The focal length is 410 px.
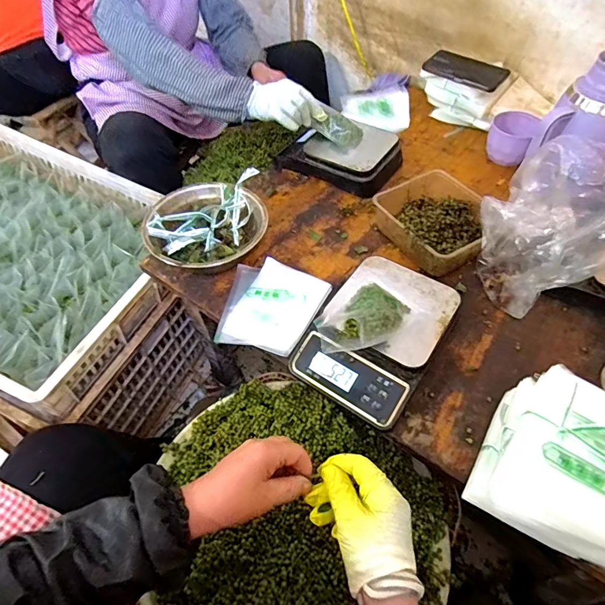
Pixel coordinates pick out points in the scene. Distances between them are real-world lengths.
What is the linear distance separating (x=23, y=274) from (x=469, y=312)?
0.764 meters

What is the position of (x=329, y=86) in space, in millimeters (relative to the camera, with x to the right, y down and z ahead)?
(74, -600, 1133)

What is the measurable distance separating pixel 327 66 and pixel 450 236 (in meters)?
0.741

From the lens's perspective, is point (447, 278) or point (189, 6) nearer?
point (447, 278)

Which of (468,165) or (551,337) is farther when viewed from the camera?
(468,165)

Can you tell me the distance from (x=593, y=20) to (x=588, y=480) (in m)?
0.800

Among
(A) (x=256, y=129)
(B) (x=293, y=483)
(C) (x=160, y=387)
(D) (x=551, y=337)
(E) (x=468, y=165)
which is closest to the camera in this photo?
(B) (x=293, y=483)

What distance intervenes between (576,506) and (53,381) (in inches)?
25.80

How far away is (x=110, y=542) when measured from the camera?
0.323 metres

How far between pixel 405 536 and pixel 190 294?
17.42 inches

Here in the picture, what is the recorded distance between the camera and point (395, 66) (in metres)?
1.018

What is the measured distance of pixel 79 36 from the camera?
926 mm

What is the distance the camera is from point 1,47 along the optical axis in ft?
3.978

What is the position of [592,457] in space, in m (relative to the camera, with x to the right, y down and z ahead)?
(0.275, 0.147, 0.387)

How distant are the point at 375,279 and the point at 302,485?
0.944ft

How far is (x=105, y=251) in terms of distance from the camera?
776 millimetres

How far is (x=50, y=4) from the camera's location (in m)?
0.875

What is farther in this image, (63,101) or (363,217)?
(63,101)

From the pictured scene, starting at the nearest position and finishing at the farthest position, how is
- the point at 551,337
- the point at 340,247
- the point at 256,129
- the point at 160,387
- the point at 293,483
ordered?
the point at 293,483
the point at 551,337
the point at 340,247
the point at 160,387
the point at 256,129

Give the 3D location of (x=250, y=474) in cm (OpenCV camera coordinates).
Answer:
(-4.8, 15.6, 37.2)

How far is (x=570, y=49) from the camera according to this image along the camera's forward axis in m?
0.775

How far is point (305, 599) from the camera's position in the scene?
434 millimetres

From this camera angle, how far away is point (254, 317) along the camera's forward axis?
0.587 m
